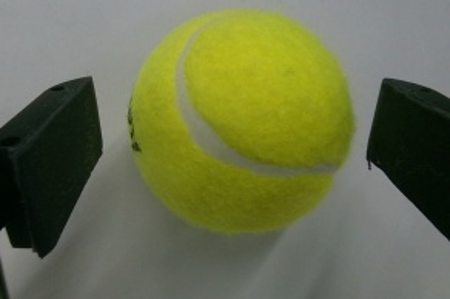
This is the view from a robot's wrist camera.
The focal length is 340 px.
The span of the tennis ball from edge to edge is 5.7 cm.
